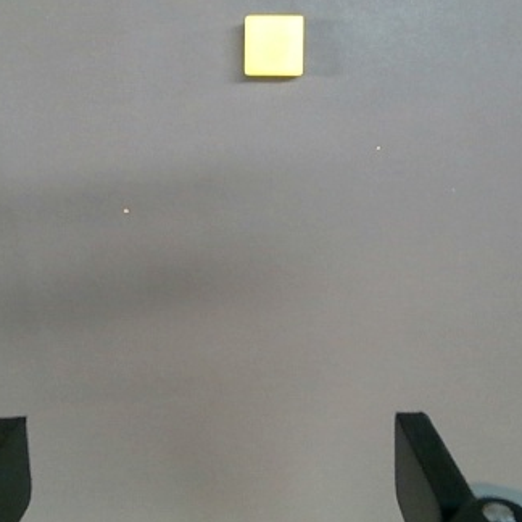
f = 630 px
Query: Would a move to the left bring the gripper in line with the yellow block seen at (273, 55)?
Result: nope
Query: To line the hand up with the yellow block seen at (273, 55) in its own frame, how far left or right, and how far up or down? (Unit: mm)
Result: right by 31 millimetres and up by 138 millimetres
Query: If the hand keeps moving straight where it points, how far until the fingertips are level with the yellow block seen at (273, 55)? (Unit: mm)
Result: around 384 millimetres
